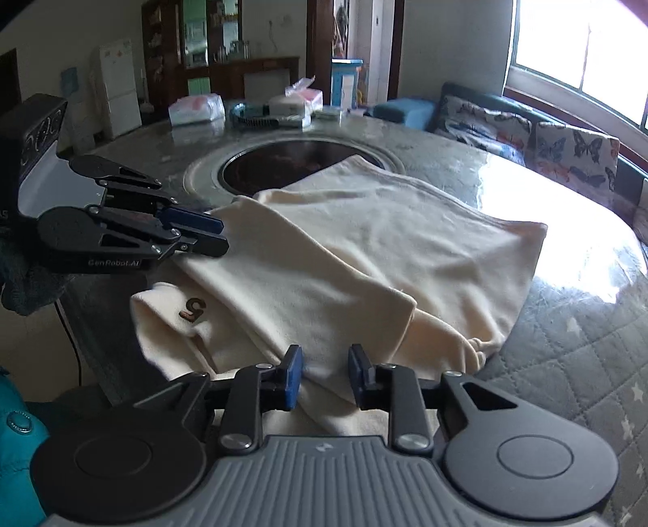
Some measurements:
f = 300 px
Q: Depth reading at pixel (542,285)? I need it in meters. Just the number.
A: 0.24
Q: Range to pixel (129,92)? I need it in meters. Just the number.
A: 2.76
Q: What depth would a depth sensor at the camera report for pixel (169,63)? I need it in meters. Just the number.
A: 2.93
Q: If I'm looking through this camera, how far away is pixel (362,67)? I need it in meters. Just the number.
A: 3.34
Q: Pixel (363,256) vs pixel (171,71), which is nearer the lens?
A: pixel (363,256)
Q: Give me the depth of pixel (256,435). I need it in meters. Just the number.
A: 0.06
